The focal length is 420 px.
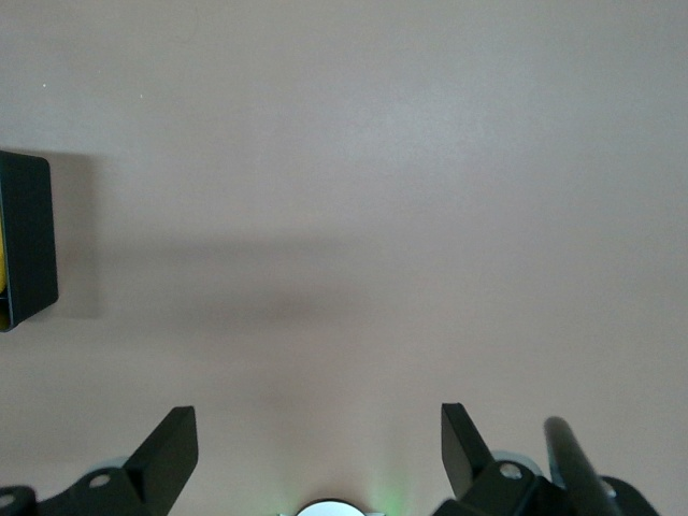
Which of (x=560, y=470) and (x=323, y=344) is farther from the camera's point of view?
(x=323, y=344)

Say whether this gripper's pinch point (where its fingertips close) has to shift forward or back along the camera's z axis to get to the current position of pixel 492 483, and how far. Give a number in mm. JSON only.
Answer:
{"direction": "back", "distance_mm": 63}

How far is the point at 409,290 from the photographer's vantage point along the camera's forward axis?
63.8 centimetres

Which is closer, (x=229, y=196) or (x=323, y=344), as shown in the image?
(x=229, y=196)

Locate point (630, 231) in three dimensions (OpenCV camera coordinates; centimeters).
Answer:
(42.1, -4.2, 61.2)

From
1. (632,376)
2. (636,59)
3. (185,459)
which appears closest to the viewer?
(185,459)

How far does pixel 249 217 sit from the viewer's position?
622 millimetres

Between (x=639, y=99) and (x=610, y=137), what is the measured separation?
0.061 meters

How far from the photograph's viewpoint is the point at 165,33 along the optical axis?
0.573 m

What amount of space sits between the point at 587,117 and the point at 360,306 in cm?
42.4

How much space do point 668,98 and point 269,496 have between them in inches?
34.41

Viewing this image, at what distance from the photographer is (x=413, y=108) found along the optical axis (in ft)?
1.917

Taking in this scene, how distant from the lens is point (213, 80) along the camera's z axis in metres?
0.583

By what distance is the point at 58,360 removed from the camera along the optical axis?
0.676m

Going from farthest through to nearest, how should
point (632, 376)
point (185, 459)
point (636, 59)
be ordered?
point (632, 376) > point (636, 59) > point (185, 459)

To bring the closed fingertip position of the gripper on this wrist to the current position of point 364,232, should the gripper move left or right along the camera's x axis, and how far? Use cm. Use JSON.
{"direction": "right", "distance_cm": 3.8}

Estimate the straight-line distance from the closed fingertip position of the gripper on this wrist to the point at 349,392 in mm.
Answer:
535

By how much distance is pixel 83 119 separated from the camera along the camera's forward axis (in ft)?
1.962

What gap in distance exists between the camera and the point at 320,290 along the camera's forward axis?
2.104 ft

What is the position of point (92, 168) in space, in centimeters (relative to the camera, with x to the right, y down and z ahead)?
(-37.6, -13.6, 61.2)

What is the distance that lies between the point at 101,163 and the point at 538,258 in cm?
66.5

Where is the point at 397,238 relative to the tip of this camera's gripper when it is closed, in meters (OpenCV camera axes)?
(0.086, -0.092, 0.458)

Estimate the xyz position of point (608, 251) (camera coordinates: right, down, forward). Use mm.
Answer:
(393, -13, 618)

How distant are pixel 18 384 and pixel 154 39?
59.6cm

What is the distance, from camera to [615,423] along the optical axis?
0.674 metres

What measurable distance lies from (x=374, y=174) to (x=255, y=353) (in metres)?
0.336
